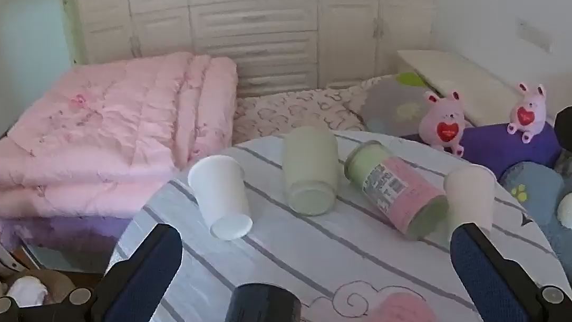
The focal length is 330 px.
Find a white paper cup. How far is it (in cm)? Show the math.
Location: (216, 181)
Edge pixels: (209, 157), (236, 238)
Size in the image = √((236 - 209)² + (238 - 157)²) = 85 px
Physical size ≈ 10.2 cm
Distance = focal length · physical size / size in the image = 330 · 10.2 / 85 = 39.6 cm
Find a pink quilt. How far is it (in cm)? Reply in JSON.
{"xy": [97, 145], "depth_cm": 77.6}
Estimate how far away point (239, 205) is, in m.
0.350
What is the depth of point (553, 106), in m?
1.090
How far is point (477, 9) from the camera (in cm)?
151.7
